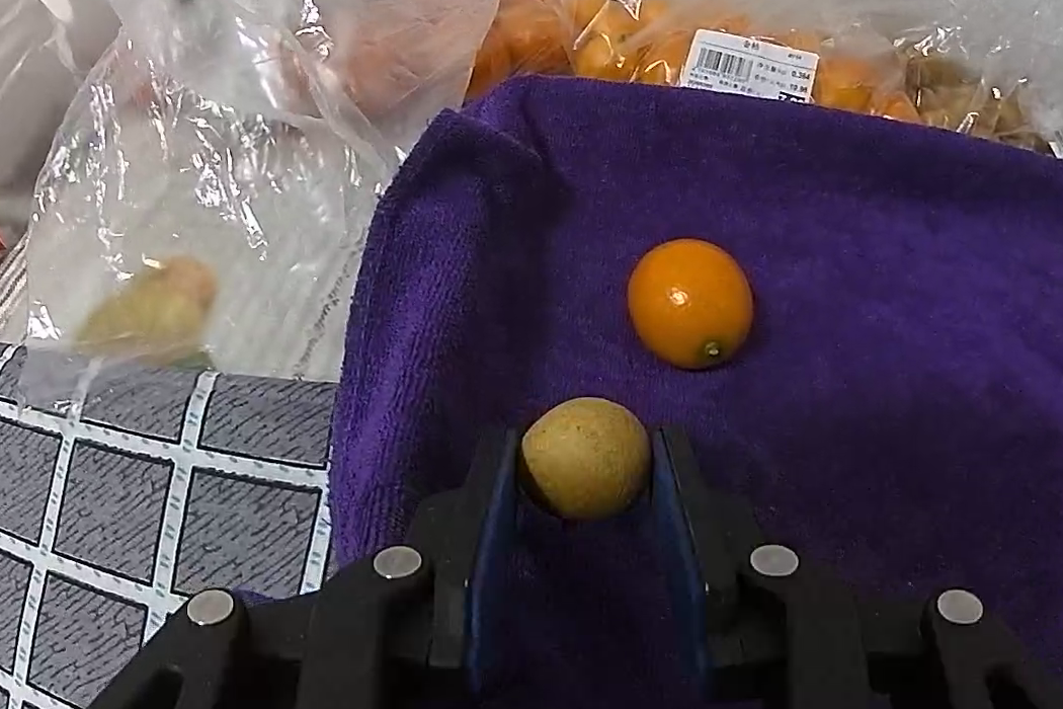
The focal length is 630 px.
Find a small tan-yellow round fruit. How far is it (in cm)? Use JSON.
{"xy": [586, 458], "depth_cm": 10.8}
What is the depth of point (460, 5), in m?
0.240
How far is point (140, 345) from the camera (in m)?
0.157
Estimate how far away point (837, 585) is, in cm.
6.9
